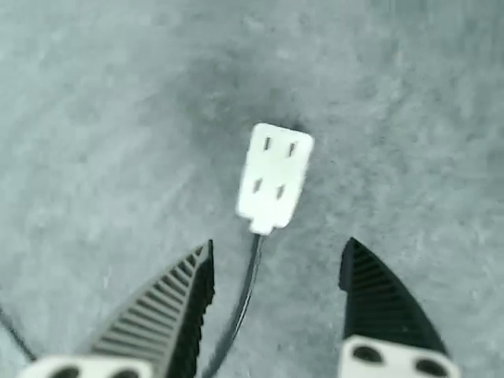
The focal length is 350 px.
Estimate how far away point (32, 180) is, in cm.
23.6
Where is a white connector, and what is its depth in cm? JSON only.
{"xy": [279, 153], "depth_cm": 18.1}
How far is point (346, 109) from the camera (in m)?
0.194
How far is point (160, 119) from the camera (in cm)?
21.6
